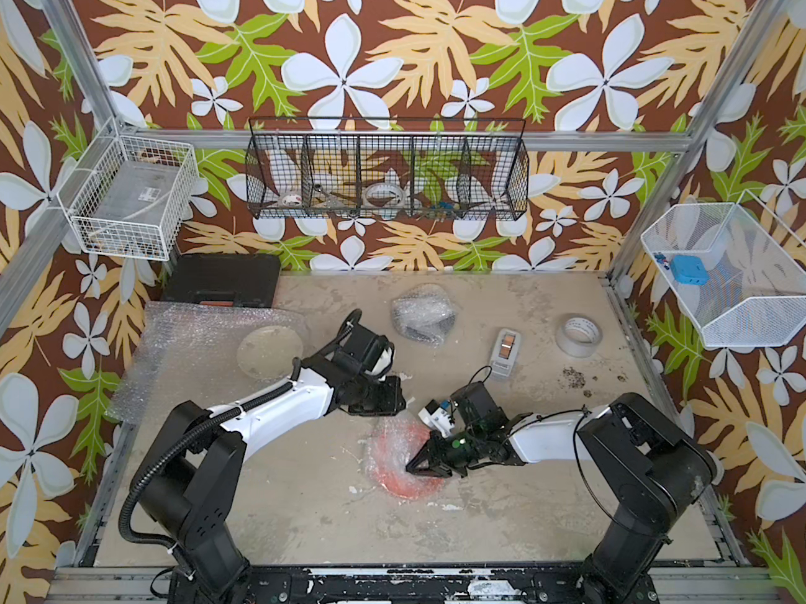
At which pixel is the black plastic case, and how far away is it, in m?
(235, 279), 1.210 m
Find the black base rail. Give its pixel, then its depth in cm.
(370, 593), 76.5 cm
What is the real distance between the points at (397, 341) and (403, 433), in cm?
25.7
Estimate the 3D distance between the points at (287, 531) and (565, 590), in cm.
48.7
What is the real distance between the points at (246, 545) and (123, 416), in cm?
38.2
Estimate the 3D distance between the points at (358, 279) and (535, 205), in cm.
48.1
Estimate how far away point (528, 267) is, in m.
1.261
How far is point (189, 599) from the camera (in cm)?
75.1
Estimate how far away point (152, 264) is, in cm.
112.8
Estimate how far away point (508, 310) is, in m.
1.148
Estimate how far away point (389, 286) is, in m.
1.206
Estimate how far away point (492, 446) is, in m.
0.728
